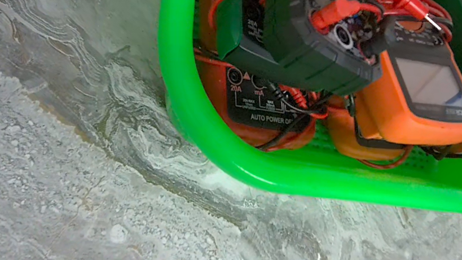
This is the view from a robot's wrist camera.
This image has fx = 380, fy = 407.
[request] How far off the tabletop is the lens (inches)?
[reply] About 9.5 in
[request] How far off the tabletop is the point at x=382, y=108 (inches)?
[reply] About 3.6 in
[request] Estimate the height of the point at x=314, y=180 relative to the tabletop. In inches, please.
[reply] About 3.8 in
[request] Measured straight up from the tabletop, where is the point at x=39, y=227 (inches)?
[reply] About 0.0 in
